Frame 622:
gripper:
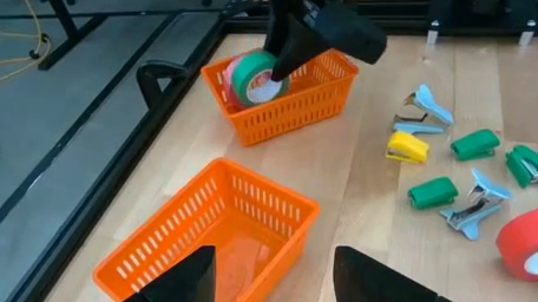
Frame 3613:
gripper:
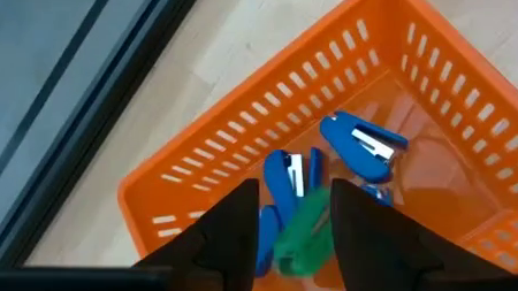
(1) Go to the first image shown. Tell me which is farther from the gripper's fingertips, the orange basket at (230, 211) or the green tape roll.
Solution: The green tape roll.
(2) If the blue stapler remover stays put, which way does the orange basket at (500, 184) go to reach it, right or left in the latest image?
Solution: Left.
